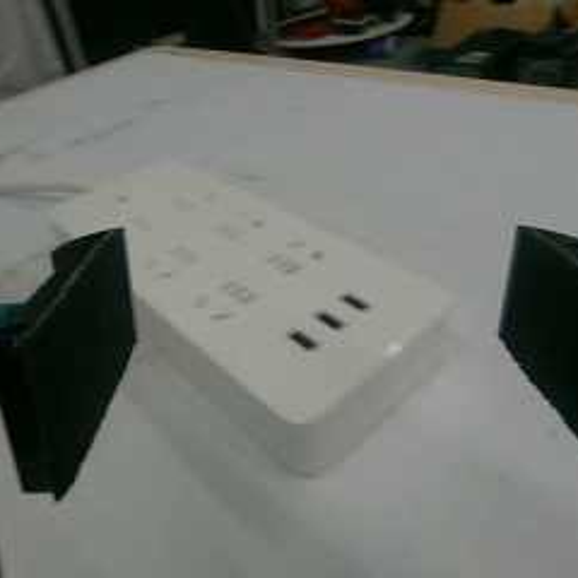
* **the strip at 249,314 camera distance:** 8.1 in
